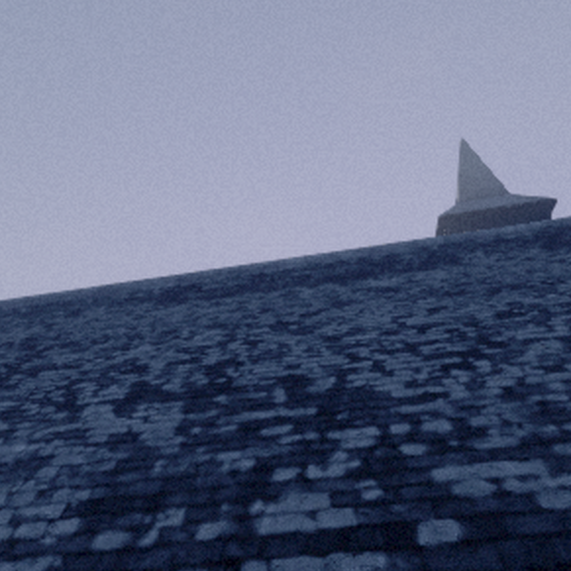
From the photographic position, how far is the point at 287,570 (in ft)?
15.4

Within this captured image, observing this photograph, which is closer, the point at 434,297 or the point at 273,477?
the point at 273,477

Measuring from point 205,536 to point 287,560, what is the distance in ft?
2.54

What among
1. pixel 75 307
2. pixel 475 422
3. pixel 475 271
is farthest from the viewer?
pixel 75 307

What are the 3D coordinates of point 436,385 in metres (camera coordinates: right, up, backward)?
(1.66, -1.10, -6.99)

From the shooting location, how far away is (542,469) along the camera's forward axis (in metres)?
5.28

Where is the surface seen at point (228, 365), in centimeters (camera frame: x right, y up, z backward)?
(-77, -108, -841)

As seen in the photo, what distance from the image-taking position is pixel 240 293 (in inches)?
459

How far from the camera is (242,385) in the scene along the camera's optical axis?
7.75m

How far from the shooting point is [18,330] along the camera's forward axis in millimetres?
11537

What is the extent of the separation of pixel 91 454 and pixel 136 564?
193 cm

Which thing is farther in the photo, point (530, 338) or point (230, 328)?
point (230, 328)

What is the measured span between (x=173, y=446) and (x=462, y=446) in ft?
9.45

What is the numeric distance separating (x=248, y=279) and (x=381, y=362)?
16.1 ft

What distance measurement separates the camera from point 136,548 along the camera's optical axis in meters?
5.17

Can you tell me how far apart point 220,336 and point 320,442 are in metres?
3.69

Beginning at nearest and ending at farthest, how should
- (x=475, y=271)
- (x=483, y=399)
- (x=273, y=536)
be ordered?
1. (x=273, y=536)
2. (x=483, y=399)
3. (x=475, y=271)

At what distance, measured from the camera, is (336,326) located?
9.22 meters

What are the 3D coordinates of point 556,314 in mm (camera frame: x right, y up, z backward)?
(3570, -389, -8393)

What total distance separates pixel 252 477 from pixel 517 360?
11.3 feet

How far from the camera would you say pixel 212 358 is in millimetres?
8772

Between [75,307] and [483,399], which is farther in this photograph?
[75,307]

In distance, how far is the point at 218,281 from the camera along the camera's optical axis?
1232 cm
